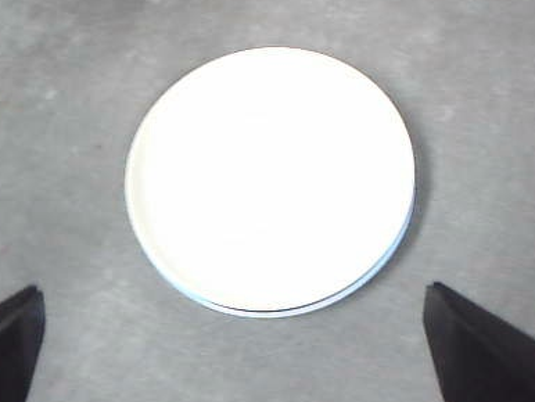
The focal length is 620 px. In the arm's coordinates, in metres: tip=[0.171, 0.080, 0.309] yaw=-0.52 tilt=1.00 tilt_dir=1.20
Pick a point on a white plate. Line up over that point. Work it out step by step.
White plate: pixel (270, 171)
Going straight down, the gripper lands: below the image
Offset right in the image ≈ -0.034 m
Offset up in the image ≈ 0.214 m
Image right, in the arm's axes = (cos(yaw), sin(yaw)) = (cos(-0.52), sin(-0.52)) = (0.868, -0.497)
Image up, in the arm's axes = (-sin(yaw), cos(yaw)) = (0.497, 0.868)
Move = offset right × image right + offset up × image up = -0.034 × (0.868, -0.497) + 0.214 × (0.497, 0.868) = (0.077, 0.203) m
New position = tip + move = (0.171, 0.080) + (0.077, 0.203) = (0.248, 0.283) m
Distance to move = √(0.077² + 0.203²) = 0.217 m
Already lined up (within 0.02 m)? 0.217 ≥ 0.02, so no
